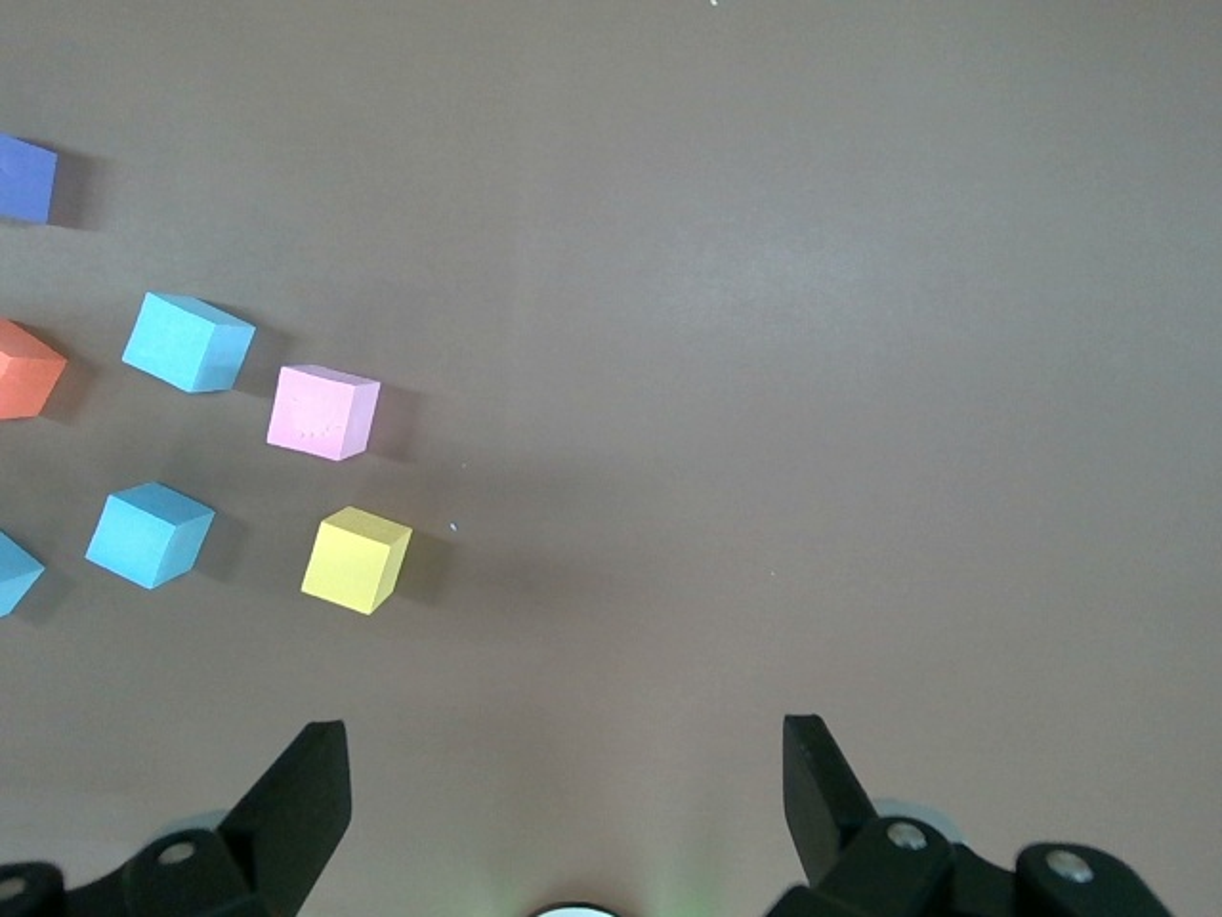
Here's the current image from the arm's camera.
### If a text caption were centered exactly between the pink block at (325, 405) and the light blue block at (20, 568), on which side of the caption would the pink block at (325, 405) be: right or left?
Right.

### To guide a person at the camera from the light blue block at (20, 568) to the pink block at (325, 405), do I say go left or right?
Right.

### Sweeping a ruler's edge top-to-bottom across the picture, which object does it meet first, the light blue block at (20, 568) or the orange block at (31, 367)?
The orange block.

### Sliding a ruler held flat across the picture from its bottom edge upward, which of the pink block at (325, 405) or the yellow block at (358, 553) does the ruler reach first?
The yellow block.

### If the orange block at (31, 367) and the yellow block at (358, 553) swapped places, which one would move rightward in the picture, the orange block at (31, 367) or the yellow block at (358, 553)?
The orange block.

